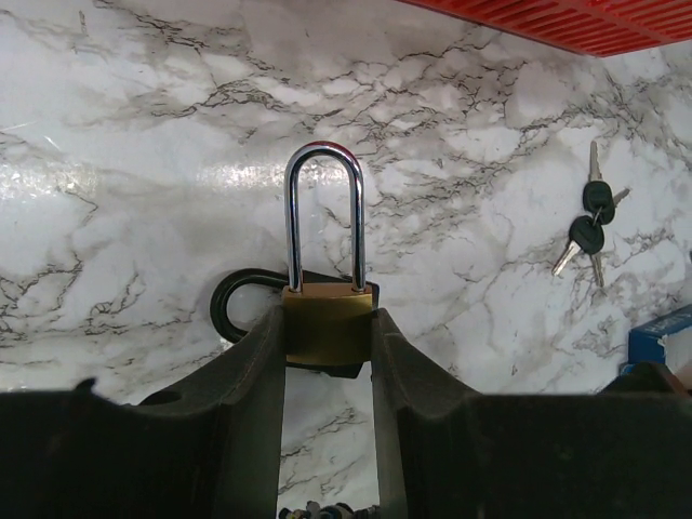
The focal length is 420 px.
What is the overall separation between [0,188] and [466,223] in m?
0.266

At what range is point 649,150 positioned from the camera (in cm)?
42.4

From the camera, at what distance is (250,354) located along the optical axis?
9.9cm

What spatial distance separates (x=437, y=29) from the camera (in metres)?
0.279

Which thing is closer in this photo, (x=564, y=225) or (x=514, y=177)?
(x=514, y=177)

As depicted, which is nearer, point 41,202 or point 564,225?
point 41,202

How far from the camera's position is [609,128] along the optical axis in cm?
38.7

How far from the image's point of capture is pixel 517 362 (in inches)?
13.78

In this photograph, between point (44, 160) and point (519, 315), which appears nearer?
point (44, 160)

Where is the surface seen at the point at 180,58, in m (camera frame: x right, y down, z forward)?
(-0.082, -0.100, 0.204)

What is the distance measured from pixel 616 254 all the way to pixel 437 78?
26.5cm

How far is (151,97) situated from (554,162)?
305 mm

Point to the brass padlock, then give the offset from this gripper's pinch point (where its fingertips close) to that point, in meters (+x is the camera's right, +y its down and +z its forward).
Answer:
(327, 325), offset (0.000, -0.001, -0.025)

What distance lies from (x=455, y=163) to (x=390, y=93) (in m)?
0.069

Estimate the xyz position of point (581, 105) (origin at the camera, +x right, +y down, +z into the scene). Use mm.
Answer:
(201, -138, 363)

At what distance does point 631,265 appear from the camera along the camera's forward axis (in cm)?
42.7

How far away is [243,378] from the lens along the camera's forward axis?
84mm

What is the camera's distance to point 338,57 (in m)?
0.246
